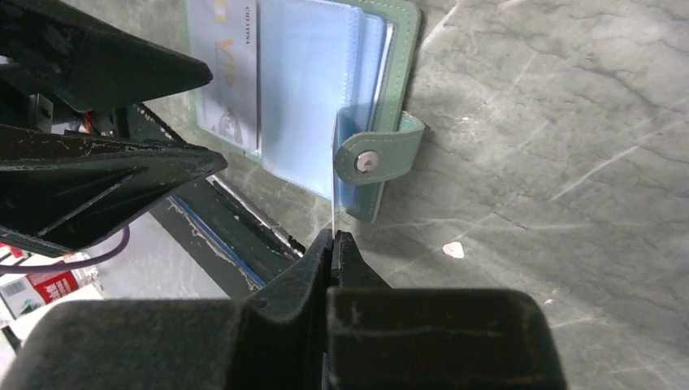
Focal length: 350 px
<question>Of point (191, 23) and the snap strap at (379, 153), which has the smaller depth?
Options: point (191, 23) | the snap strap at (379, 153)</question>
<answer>the snap strap at (379, 153)</answer>
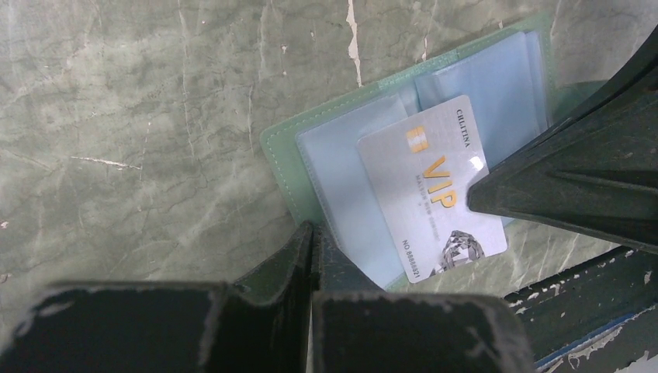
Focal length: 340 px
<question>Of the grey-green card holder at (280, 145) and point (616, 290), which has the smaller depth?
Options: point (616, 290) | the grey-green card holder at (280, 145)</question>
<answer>the grey-green card holder at (280, 145)</answer>
